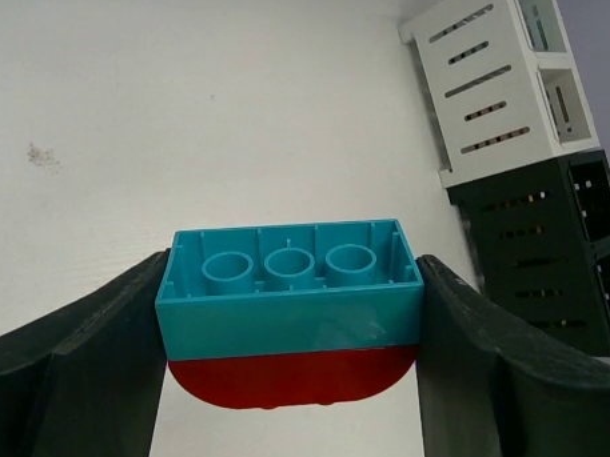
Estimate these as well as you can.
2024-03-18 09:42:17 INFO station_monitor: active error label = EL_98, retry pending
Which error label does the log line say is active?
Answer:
The active error label is EL_98.
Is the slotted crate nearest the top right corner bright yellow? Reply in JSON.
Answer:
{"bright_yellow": false, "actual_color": "white"}
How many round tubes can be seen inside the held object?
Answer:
There are three round tubes inside it.
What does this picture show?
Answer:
A dark gripper holds a toy brick above a pale surface, with white and dark slotted plastic crates off to the right.
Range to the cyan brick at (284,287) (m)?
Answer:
About 0.125 m.
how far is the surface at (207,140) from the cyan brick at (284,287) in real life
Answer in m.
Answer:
approx 0.301 m
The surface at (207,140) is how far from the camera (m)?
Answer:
Around 0.405 m.
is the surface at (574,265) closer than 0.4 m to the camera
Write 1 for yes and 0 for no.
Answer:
0
